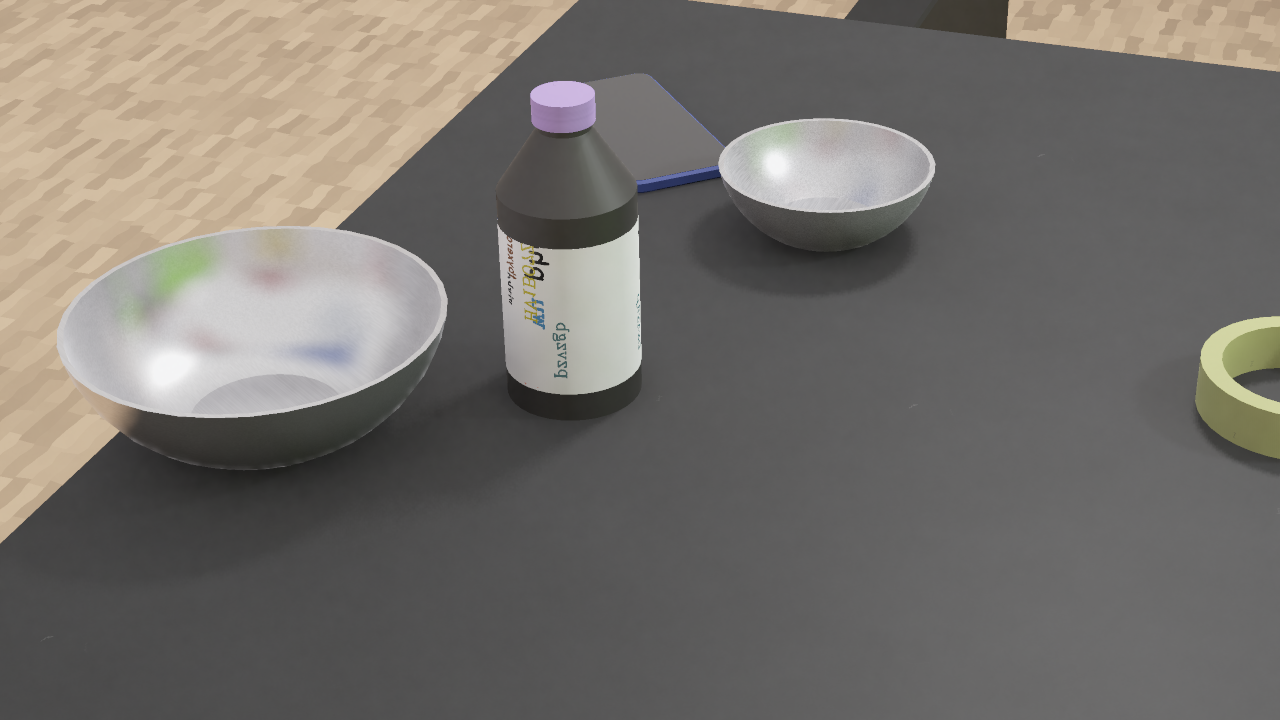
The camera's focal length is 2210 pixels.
lens-to-phone @ <653, 133> distance - 1.34 m
the bottle @ <569, 264> to the phone @ <653, 133> straight line - 0.32 m
pixel <825, 42> to the bowl @ <826, 181> straight line - 0.23 m
the bottle @ <569, 264> vs the bowl @ <826, 181> closest - the bottle
pixel <352, 123> camera distance - 2.88 m
deeper of pixel <153, 528> and pixel <653, 32> - pixel <653, 32>
further back: pixel <287, 431> or pixel <99, 60> - pixel <99, 60>
pixel <153, 528> ↔ pixel <287, 431> distance - 0.08 m
